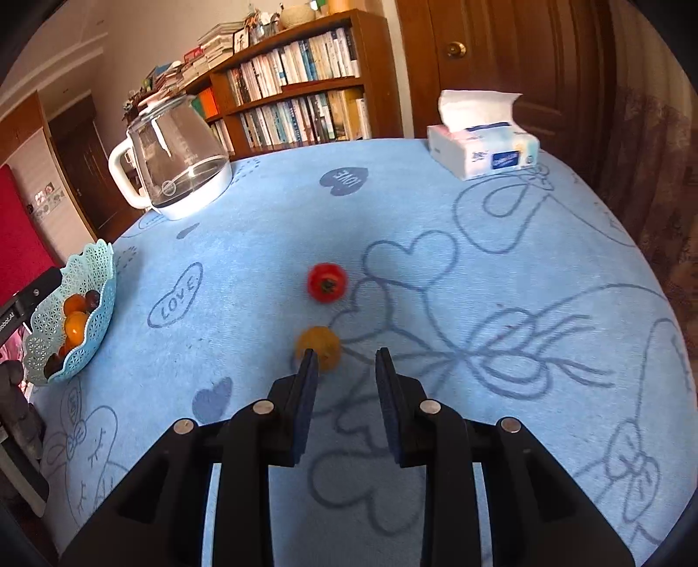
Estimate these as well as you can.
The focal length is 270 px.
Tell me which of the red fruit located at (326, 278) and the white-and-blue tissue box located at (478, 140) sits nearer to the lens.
Looks like the red fruit.
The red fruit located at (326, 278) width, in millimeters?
Maybe 27 mm.
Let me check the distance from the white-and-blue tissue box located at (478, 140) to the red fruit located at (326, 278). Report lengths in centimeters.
Roughly 23.7 cm.
